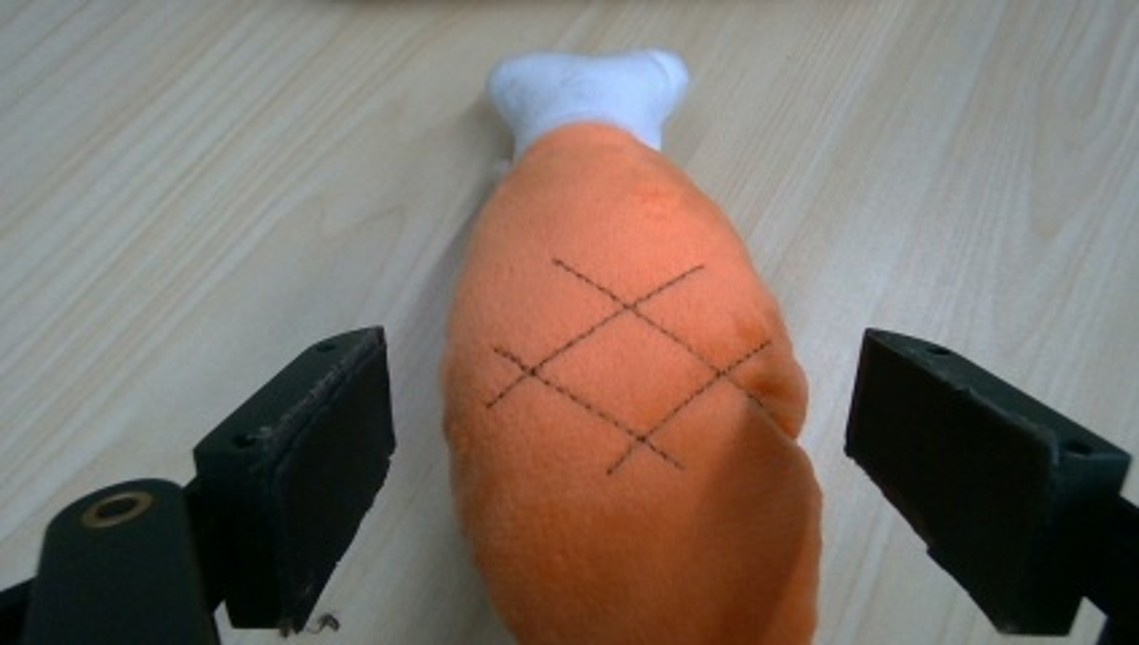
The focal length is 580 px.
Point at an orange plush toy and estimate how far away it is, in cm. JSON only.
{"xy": [635, 485], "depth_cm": 10.0}
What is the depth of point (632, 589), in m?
0.096
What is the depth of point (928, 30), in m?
0.199
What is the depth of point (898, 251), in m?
0.173
